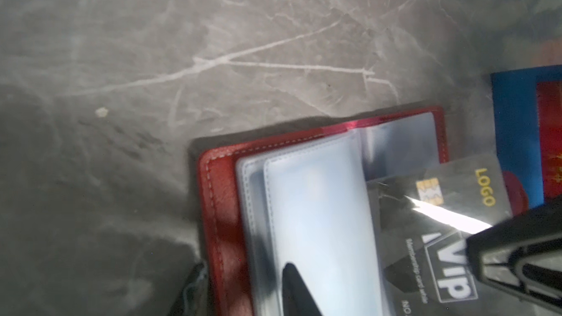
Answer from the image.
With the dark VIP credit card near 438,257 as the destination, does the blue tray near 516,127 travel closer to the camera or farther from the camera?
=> closer
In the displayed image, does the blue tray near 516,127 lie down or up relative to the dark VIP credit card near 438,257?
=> up
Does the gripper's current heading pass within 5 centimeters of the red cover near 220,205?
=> yes
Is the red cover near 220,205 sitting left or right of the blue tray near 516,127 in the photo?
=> left
